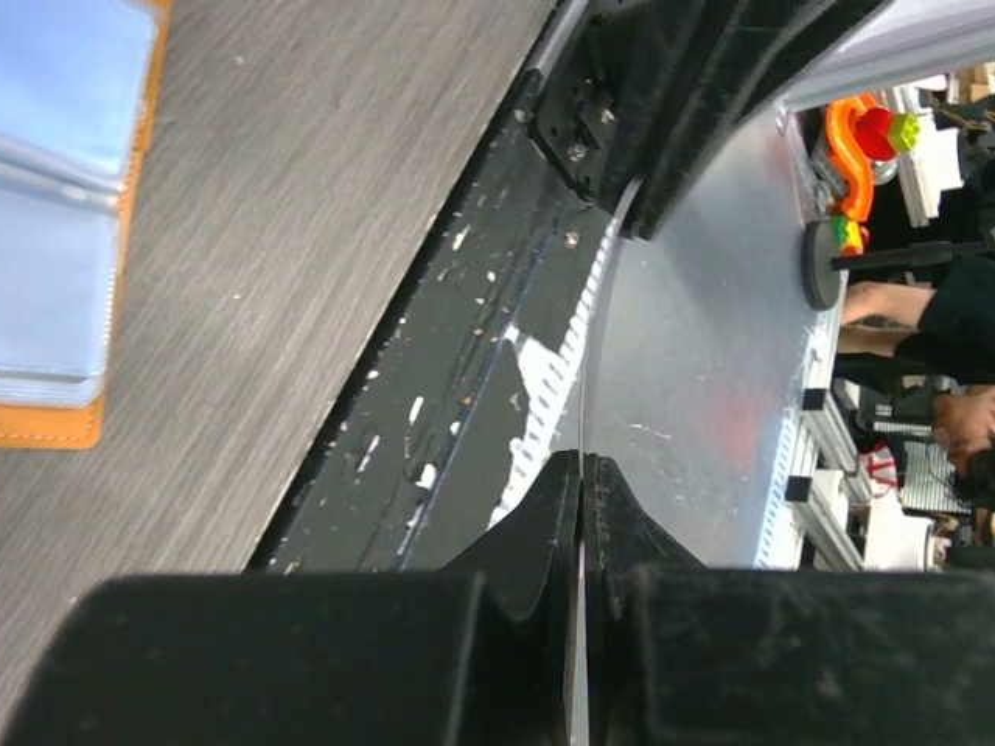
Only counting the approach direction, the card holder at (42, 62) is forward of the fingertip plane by 11.7 cm.
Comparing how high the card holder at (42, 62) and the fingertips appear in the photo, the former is higher.
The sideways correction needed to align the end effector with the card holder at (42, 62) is 15.9 cm left.
